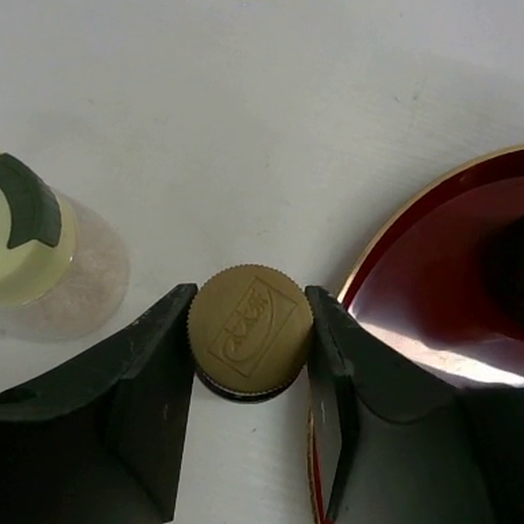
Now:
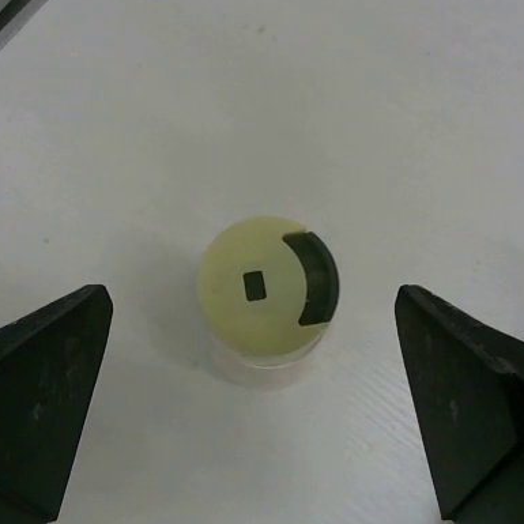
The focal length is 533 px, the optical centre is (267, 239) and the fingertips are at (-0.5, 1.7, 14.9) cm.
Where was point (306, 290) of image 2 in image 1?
[11, 215]
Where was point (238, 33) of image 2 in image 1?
out of view
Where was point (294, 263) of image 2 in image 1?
out of view
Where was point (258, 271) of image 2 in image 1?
out of view
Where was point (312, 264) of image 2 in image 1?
[15, 189]
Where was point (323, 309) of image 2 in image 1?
[32, 229]
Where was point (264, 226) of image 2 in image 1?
out of view
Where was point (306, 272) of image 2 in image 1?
[8, 198]
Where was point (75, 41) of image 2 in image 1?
out of view
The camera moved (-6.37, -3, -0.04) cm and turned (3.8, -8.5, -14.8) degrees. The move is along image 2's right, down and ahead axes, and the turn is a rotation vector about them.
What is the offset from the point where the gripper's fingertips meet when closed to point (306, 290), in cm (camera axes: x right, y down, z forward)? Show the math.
Same point in image 1: (11, 215)
Lens distortion: small
With the camera's turn undone = (11, 215) rotated by (-3.8, 8.5, 14.8) degrees = (112, 199)
Disparity in x = 112 - 306 = -194 px
Pixels from centre = 112 - 267 = -155 px
Depth = (focal length × move right - pixels from centre × move ahead) / disparity = (533 × (-6.37) - (-155) × (-0.04)) / (-194) = (-3395.21 - 6.2) / (-194) = -3401.41 / (-194) = 17.5 cm
Right of the camera = (x - centre x) × depth / focal length = (306 - 267) × 17.5 / 533 = 1.3 cm
Down from the camera = (y - centre y) × depth / focal length = (290 - 239) × 17.5 / 533 = 1.7 cm
From the fingertips = (right, down, depth) - fingertips = (1.3, 1.7, 17.5) - (-0.5, 1.7, 14.9) = (1.8, 0.0, 2.6) cm
Between the fingers? no
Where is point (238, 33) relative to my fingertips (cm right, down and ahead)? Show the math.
Same point in image 1: out of view, so can't triangulate
Depth ≈ 32.7 cm
Right of the camera = (x - centre x) × depth / focal length = (238 - 267) × 32.7 / 533 = -1.8 cm
Down from the camera = (y - centre y) × depth / focal length = (33 - 239) × 32.7 / 533 = -12.6 cm
From the fingertips = (right, down, depth) - fingertips = (-1.8, -12.6, 32.7) - (-0.5, 1.7, 14.9) = (-1.3, -14.3, 17.8) cm
Between the fingers? no
